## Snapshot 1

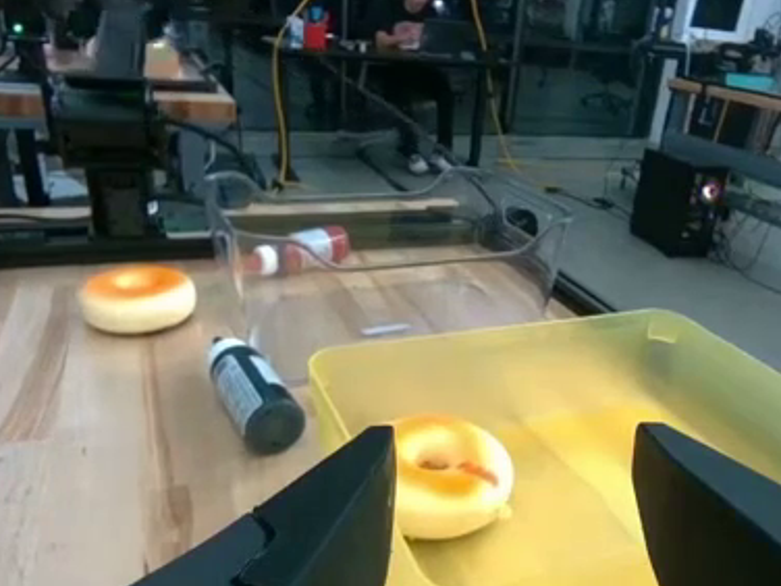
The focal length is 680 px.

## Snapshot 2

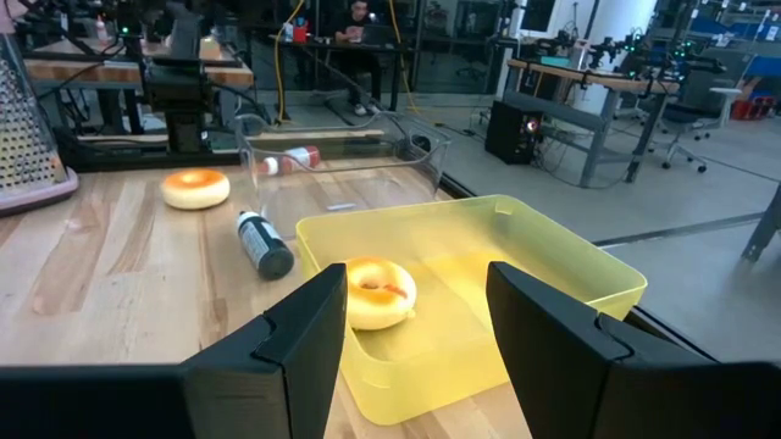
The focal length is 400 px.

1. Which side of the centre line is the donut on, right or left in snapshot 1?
left
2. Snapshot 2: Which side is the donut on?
left
